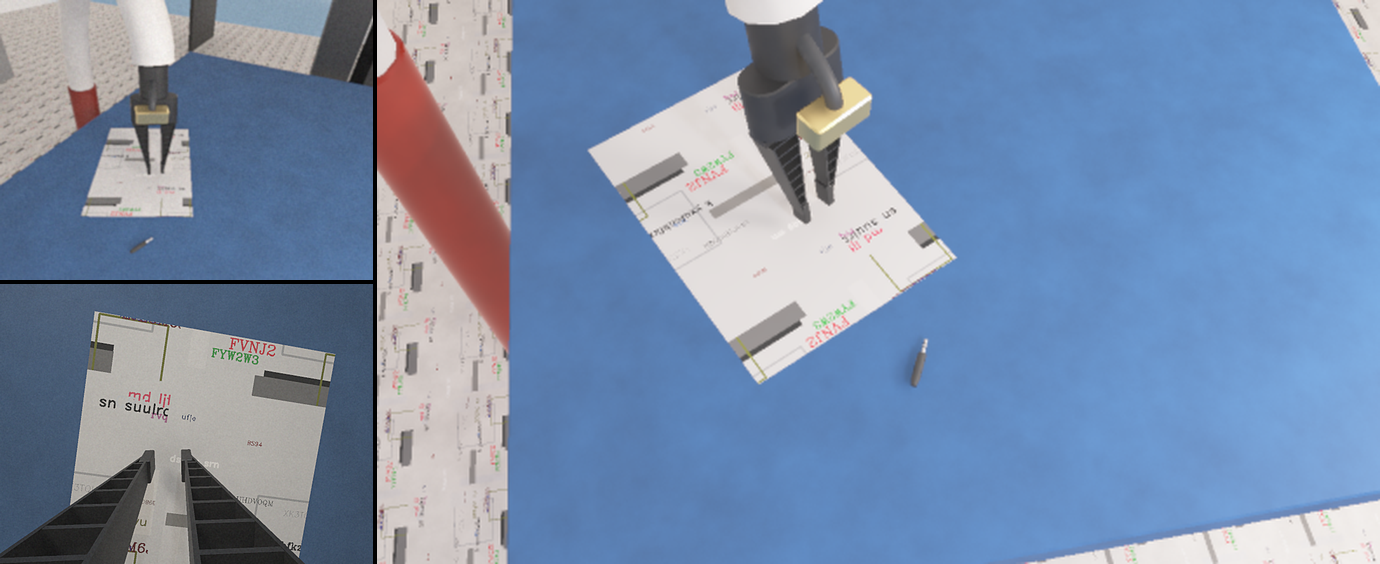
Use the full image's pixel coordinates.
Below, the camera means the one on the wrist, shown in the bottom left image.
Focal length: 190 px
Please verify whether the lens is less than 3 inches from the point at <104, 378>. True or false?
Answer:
false
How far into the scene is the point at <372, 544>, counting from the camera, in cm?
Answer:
Approximately 18.2 centimetres.
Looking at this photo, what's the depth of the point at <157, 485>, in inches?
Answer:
6.6 inches, roughly.
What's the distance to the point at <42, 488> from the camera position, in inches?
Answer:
I'd estimate 6.4 inches.
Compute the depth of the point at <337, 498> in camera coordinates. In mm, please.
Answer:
The camera is 178 millimetres from the point at <337, 498>.
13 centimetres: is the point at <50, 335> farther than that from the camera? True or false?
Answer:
true
